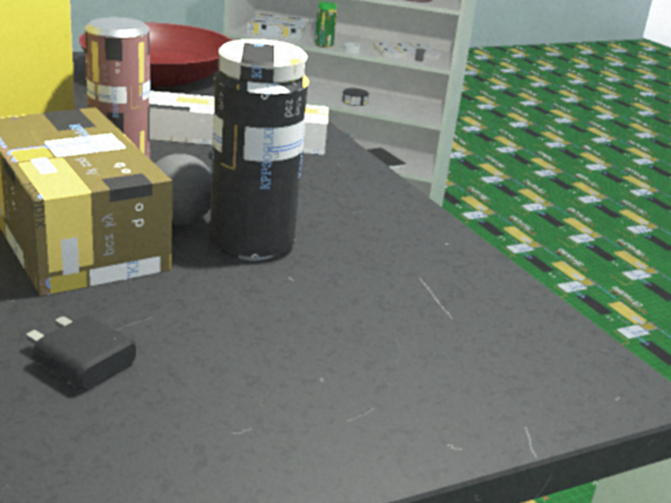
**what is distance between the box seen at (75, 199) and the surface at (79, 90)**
Estimated: 449 mm.

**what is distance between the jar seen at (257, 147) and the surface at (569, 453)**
Estimated: 286 mm.

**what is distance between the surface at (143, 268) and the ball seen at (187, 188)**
Estimated: 80 mm.

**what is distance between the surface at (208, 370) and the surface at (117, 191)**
Estimated: 142 mm.

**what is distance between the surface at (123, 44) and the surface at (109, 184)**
Estimated: 174 mm.

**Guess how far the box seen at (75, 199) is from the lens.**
558 mm, roughly.

